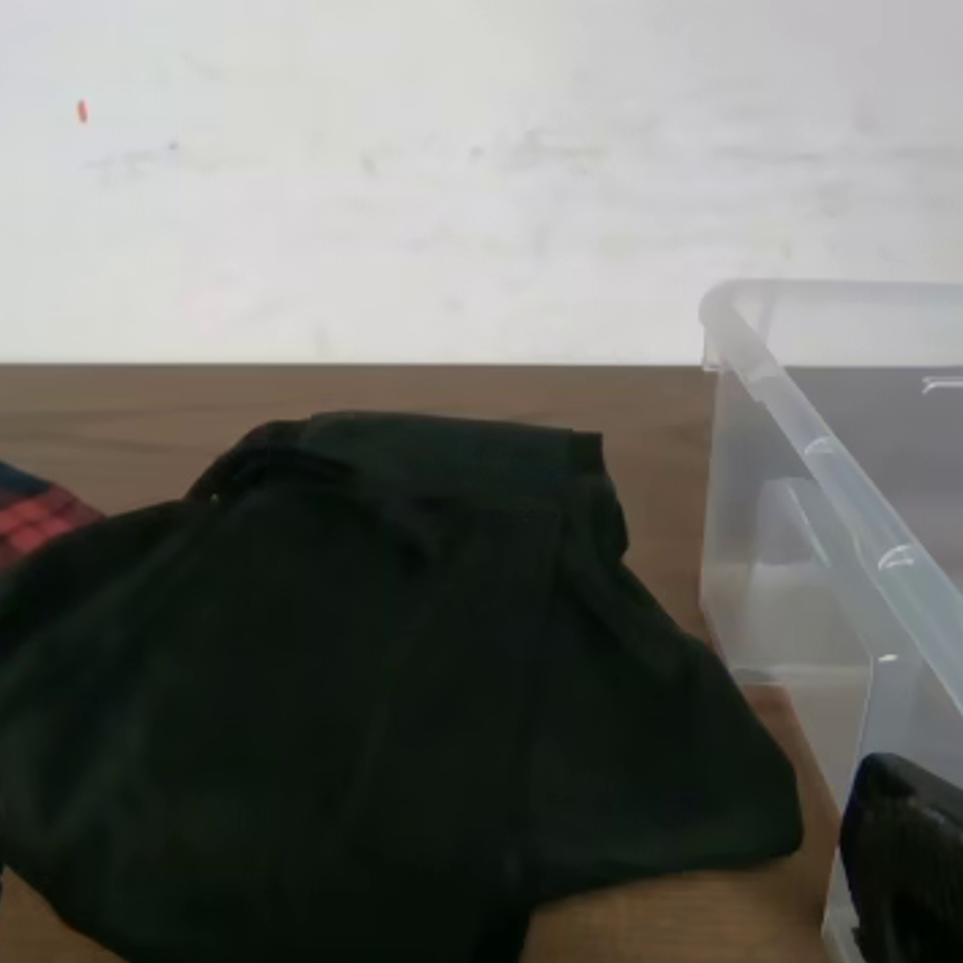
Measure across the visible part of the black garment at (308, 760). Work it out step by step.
True size ≈ 21.8 cm
Edge pixels: (52, 904), (633, 579)
Size in pixels = √((633 − 52)² + (904 − 579)²) = 666 px
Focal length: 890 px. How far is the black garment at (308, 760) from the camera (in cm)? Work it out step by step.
Distance = focal length × true size ÷ size in pixels = 890 × 21.8 ÷ 666 = 29.1 cm
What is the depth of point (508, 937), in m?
0.232
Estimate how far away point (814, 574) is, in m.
0.290
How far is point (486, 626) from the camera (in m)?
0.309
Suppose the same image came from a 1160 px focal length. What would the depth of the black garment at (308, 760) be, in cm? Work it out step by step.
Distance = focal length × true size ÷ size in pixels = 1160 × 21.8 ÷ 666 = 38.0 cm
